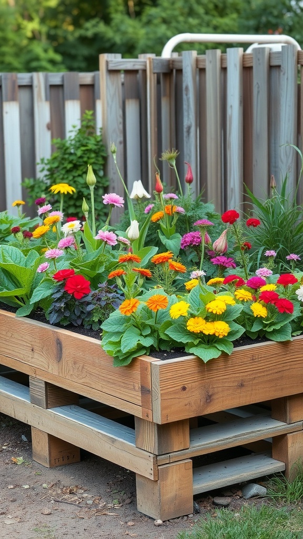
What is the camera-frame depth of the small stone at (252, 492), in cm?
289.3
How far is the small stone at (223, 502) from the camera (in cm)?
283.4
